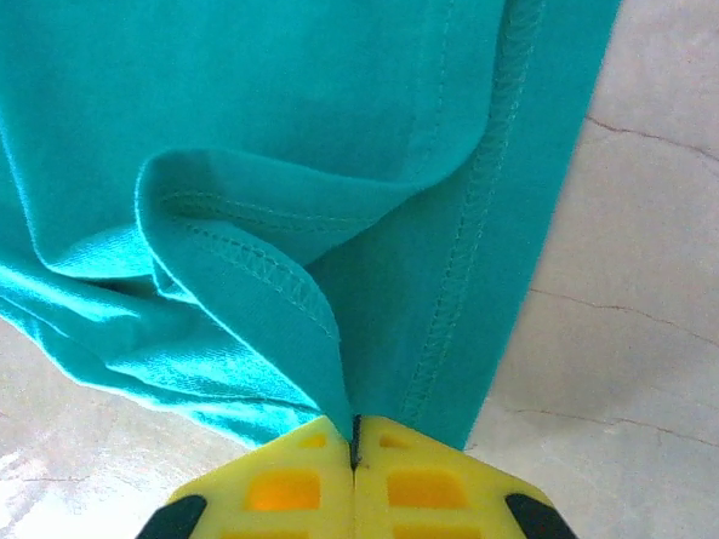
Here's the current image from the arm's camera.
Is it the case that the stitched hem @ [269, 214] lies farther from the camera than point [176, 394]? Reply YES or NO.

NO

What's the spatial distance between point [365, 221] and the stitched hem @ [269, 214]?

20 millimeters

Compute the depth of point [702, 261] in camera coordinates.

86 millimeters

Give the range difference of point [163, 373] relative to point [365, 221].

25 millimeters

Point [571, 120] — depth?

88 millimeters

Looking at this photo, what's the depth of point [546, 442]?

105 millimeters

